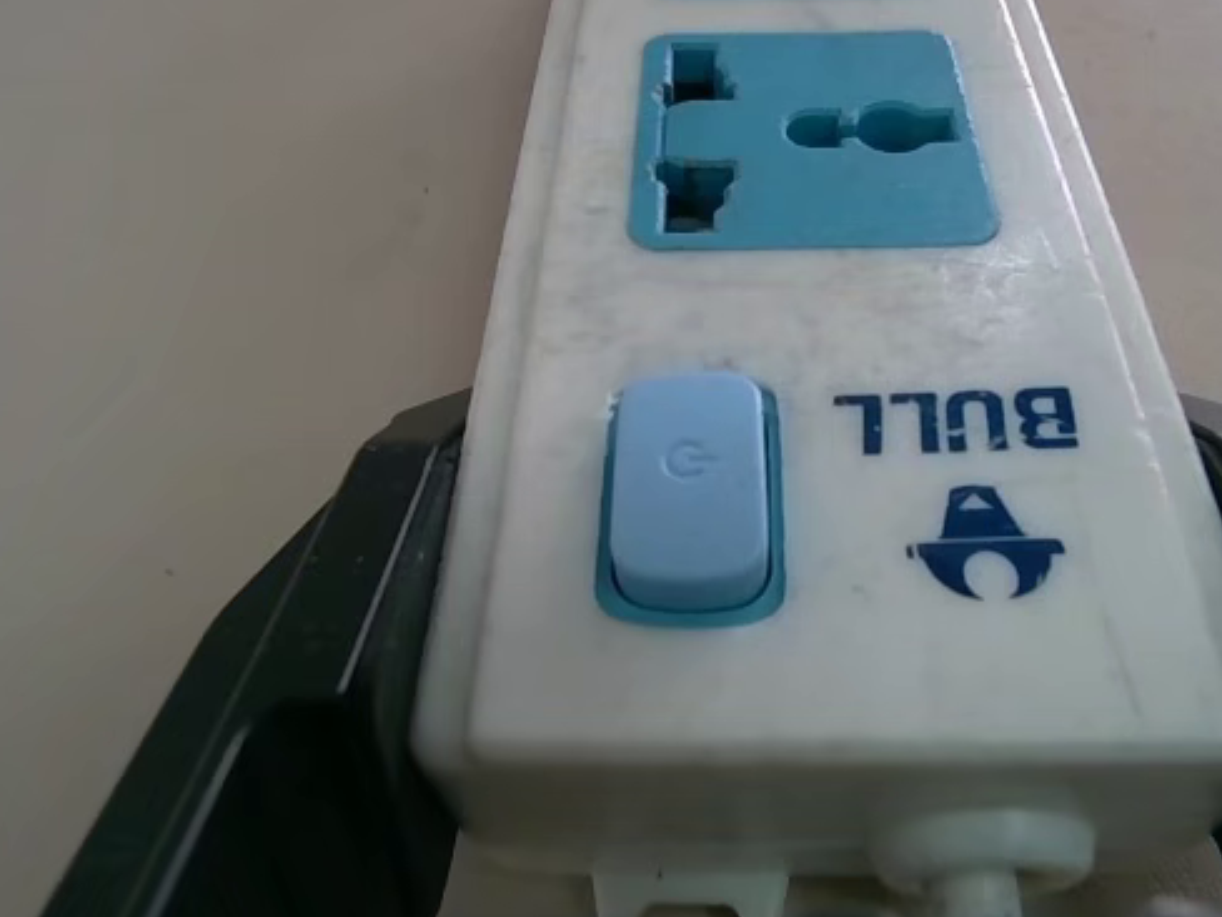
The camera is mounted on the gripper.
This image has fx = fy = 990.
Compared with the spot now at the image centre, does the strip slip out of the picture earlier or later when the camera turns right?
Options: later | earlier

later

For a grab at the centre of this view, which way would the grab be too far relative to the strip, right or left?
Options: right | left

left

